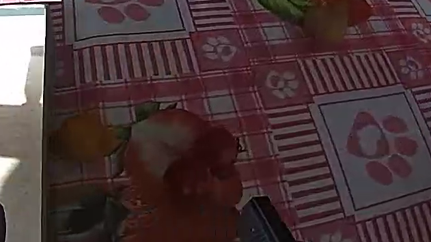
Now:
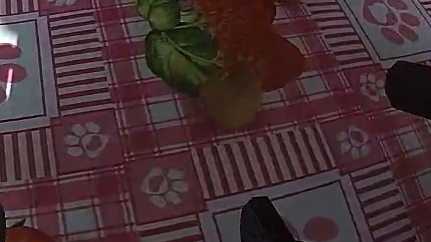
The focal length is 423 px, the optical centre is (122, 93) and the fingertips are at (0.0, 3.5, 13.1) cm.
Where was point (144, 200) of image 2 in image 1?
[268, 92]
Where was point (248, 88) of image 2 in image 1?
[339, 15]
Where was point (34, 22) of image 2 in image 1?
out of view
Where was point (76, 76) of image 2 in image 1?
[205, 5]
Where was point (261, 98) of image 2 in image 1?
[345, 30]
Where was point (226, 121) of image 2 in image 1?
[324, 39]
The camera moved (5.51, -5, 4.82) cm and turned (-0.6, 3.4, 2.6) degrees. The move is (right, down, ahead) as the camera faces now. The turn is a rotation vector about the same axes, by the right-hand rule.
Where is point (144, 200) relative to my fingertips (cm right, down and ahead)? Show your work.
Match in image 1: (268, 92)
Lens distortion: small
Corrected for the turn = (268, 92) rotated by (0.6, -3.4, -2.6) degrees = (240, 82)
Disparity in y = 82 - 200 = -118 px
Pixels from centre = 82 - 93 = -11 px
Depth = (focal length · move down - pixels from centre · move ahead) / disparity = (423 · (-5) - (-11) · 4.82) / (-118) = (-2115 - (-53.02)) / (-118) = -2061.98 / (-118) = 17.5 cm
Right of the camera = (x - centre x) · depth / focal length = (144 - 122) · 17.5 / 423 = 0.9 cm
Down from the camera = (y - centre y) · depth / focal length = (200 - 93) · 17.5 / 423 = 4.4 cm
Offset = (right, down, depth) - fingertips = (0.9, 4.4, 17.5) - (0.0, 3.5, 13.1) = (0.9, 0.9, 4.4) cm
Is that point where the fingertips would close? no
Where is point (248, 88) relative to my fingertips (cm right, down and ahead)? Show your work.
Match in image 1: (339, 15)
Lens distortion: too large to triangulate
Estimated depth ≈ 17.5 cm
Right of the camera ≈ 5.4 cm
Down from the camera ≈ -0.2 cm
Offset = (right, down, depth) - fingertips = (5.4, -0.2, 17.5) - (0.0, 3.5, 13.1) = (5.4, -3.7, 4.4) cm
Is that point where the fingertips would close? no
